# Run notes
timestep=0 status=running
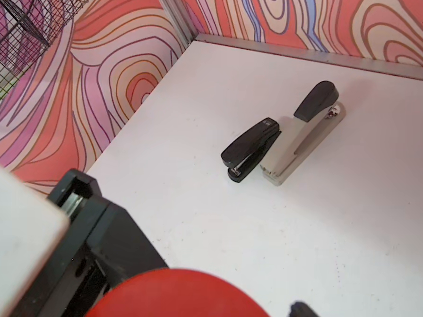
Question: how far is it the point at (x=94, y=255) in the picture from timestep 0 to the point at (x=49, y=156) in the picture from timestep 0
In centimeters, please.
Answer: approximately 64.4 centimetres

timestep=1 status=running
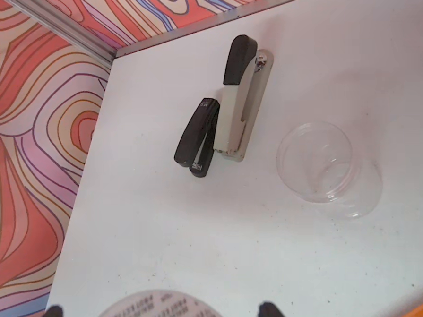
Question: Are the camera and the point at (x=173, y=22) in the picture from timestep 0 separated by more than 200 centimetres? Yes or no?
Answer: no

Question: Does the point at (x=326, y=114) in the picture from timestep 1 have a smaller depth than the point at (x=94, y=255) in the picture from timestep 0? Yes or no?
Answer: no

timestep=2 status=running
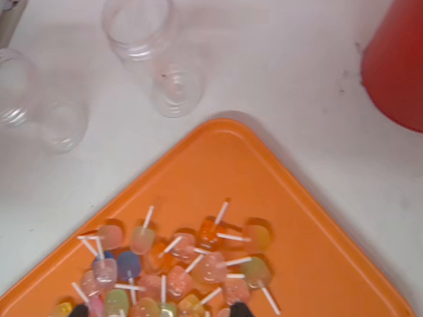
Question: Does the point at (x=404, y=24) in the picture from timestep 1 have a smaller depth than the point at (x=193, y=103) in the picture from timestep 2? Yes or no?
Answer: no

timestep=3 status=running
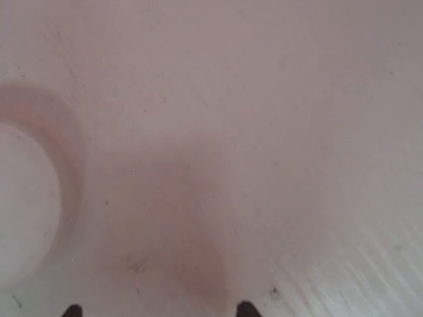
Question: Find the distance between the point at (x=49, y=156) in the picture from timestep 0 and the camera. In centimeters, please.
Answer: approximately 68.1 centimetres

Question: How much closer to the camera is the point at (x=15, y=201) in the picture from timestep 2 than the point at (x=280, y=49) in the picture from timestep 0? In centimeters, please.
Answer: 34.8 centimetres

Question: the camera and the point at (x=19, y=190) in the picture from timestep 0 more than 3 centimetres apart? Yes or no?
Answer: yes

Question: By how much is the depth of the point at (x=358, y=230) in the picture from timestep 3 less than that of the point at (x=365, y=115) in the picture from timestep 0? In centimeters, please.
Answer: 38.3 centimetres

